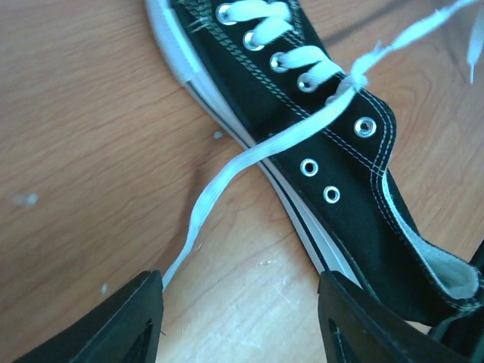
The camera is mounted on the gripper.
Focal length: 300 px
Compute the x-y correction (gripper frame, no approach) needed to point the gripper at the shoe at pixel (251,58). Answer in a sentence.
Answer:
You'd move 5 mm to the right and 66 mm up.
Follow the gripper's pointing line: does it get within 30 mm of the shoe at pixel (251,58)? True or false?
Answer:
false
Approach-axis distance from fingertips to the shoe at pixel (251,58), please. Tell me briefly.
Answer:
Approximately 83 mm.
